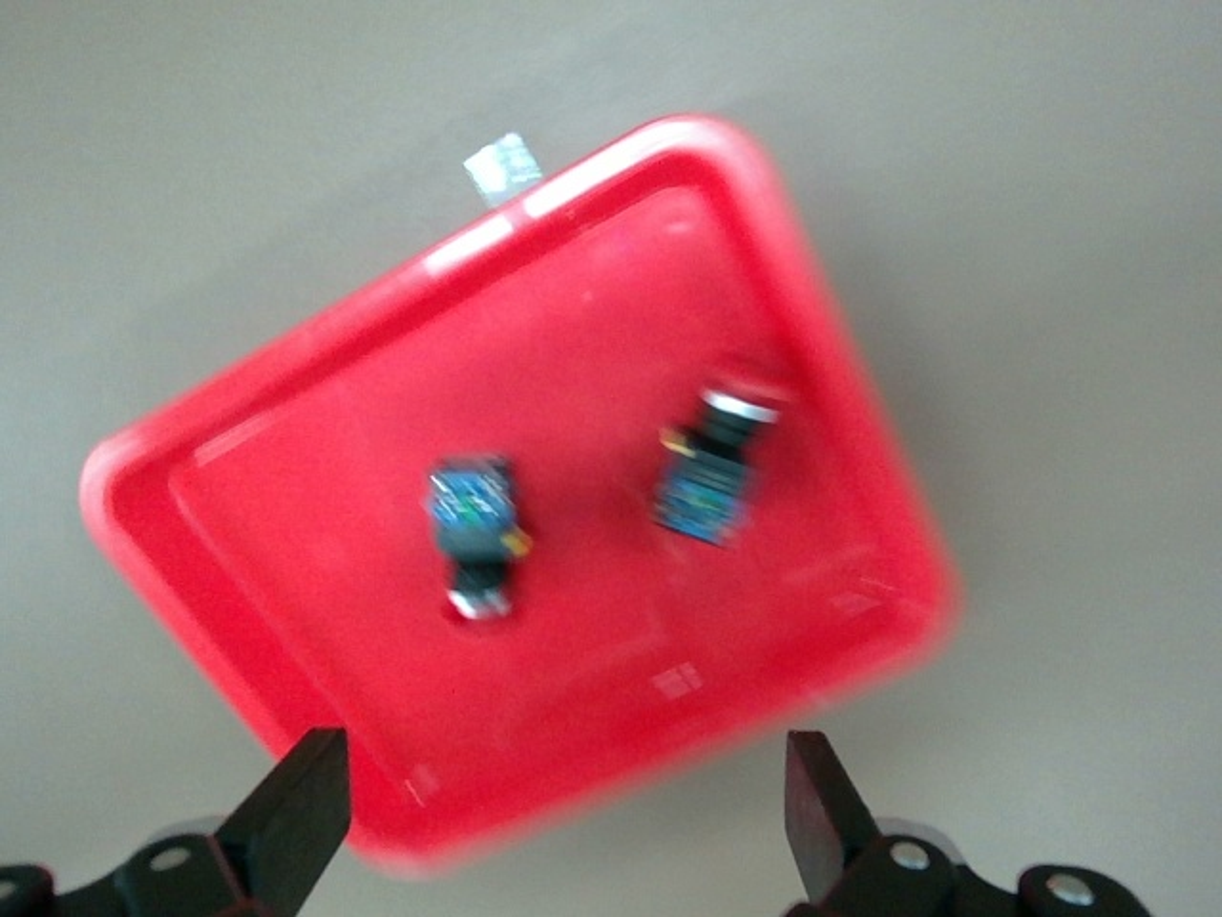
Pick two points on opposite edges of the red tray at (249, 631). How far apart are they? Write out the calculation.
Physical size ≈ 26.2 cm
Edge pixels: (394, 272), (637, 778)
Apparent size = √((637 − 394)² + (778 − 272)²) = 561 px
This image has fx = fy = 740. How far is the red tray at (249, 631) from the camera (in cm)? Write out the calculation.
Distance = focal length × physical size / apparent size = 740 × 26.2 / 561 = 34.6 cm
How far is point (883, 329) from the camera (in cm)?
32.8
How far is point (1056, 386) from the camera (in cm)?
33.4
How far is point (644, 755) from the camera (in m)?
0.365
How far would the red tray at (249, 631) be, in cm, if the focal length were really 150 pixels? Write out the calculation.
Distance = focal length × physical size / apparent size = 150 × 26.2 / 561 = 7.0 cm
